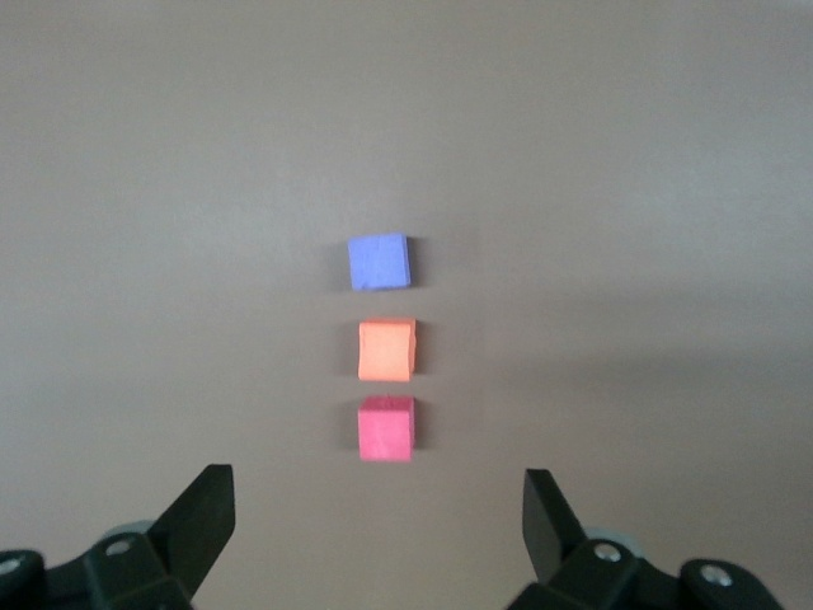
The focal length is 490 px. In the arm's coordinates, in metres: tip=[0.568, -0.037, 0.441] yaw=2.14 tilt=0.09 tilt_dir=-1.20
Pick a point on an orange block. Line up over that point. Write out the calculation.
Orange block: at (385, 337)
Spot straight below the gripper: (436, 335)
Offset right in the image ≈ -0.056 m
Offset up in the image ≈ 0.004 m
Image right, in the arm's axes = (cos(yaw), sin(yaw)) = (cos(2.14), sin(2.14)) = (-0.539, 0.842)
Image up, in the arm's axes = (-sin(yaw), cos(yaw)) = (-0.842, -0.539)
Move = offset right * image right + offset up * image up = -0.056 * (-0.539, 0.842) + 0.004 * (-0.842, -0.539) = (0.027, -0.049) m
Target = tip + move = (0.568, -0.037) + (0.027, -0.049) = (0.595, -0.086) m
Distance to move = sqrt(0.027^2 + (-0.049)^2) = 0.056 m
Lined up before the move (within 0.02 m)? 0.056 >= 0.02, so no
